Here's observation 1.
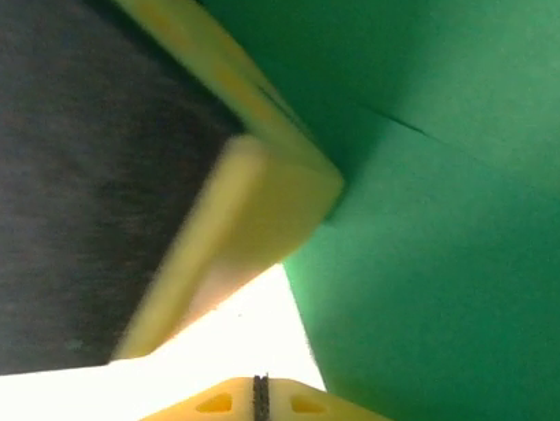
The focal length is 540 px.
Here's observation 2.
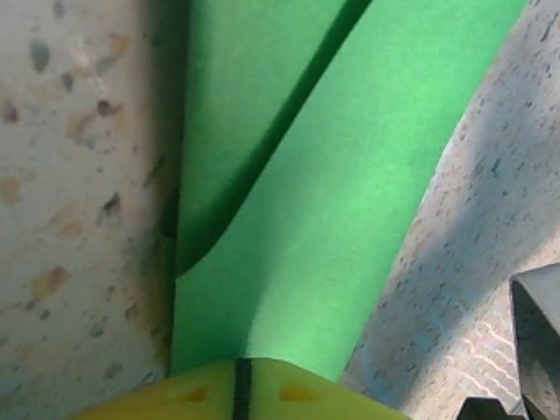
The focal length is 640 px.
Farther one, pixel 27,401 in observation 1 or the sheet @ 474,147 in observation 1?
Pixel 27,401 in observation 1
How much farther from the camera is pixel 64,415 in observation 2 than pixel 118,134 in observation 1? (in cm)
2.6 cm
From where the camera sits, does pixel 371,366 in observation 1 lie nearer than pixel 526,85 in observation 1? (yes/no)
No
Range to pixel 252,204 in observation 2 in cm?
7.3 cm
